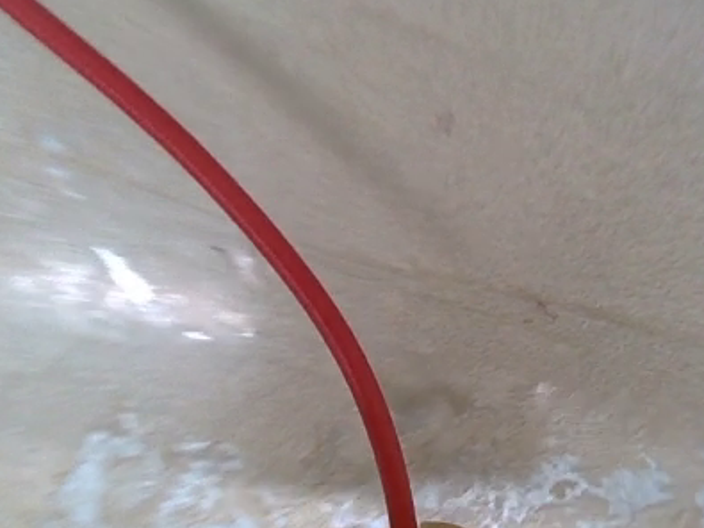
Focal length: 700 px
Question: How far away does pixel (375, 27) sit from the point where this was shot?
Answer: 8.7 centimetres, roughly.

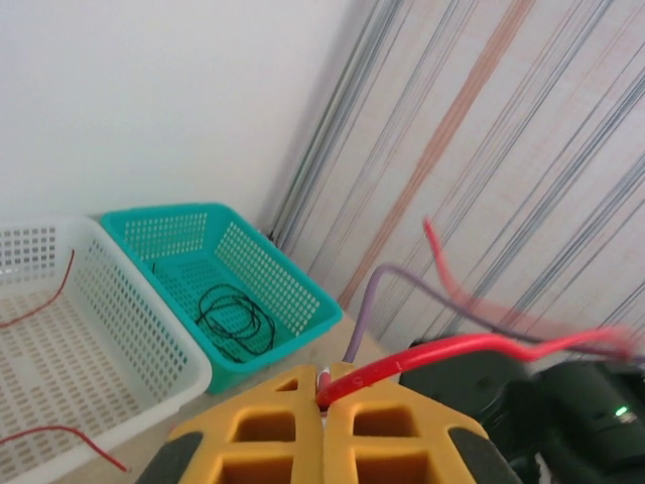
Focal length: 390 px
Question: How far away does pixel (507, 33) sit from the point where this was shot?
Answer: 67.4 centimetres, roughly.

